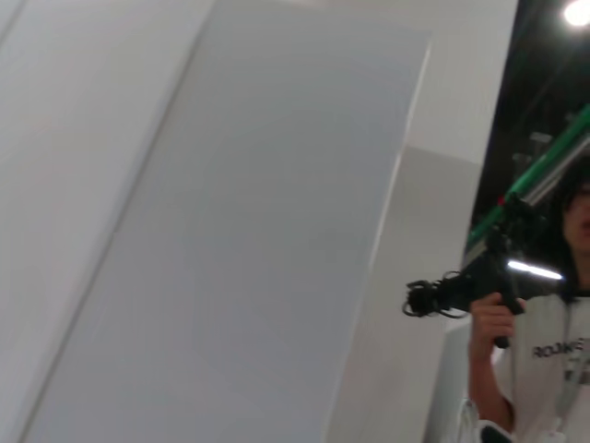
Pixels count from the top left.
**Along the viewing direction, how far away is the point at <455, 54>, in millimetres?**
Approximately 2262 millimetres.

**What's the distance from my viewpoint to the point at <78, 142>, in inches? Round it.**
Approximately 28 inches.

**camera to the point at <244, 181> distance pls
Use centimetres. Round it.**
Approximately 89 centimetres.

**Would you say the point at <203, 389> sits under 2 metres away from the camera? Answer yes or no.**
Yes.

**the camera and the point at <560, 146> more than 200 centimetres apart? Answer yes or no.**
Yes.

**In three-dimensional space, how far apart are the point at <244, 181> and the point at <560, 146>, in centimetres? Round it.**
Approximately 380 centimetres.

